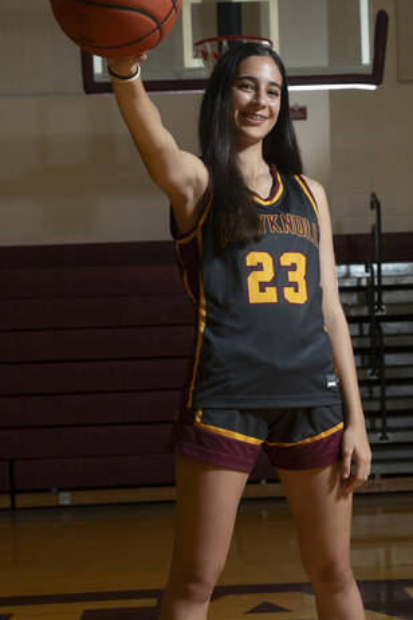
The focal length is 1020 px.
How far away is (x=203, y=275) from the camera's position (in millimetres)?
1775

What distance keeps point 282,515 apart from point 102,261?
2.75m

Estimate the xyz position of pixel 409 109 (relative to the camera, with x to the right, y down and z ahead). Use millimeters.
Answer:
(1555, -1530, 7846)

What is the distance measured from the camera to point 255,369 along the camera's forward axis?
1.75 meters

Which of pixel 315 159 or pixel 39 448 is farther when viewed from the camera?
pixel 315 159

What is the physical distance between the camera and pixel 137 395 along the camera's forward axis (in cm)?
668

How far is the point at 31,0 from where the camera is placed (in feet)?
26.1

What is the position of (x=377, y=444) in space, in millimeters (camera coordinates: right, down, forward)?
(1124, 884, 6600)

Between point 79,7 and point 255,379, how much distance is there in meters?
0.68

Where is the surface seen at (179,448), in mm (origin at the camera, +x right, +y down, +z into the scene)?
(-48, 242, 1763)

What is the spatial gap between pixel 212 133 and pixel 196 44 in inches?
181

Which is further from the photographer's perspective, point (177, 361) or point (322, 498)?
point (177, 361)

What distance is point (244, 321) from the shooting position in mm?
1761

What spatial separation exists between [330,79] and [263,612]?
159 inches

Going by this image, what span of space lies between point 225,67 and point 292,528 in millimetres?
3439

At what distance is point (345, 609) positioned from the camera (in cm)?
185

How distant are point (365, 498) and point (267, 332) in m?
4.57

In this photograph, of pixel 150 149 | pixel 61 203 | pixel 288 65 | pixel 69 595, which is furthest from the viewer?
pixel 61 203

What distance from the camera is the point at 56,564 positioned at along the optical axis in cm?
428

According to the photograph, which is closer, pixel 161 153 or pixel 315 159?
pixel 161 153

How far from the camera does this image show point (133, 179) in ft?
25.5

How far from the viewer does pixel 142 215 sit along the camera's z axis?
305 inches

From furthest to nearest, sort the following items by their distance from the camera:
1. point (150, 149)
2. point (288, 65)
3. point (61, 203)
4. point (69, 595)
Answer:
point (61, 203)
point (288, 65)
point (69, 595)
point (150, 149)
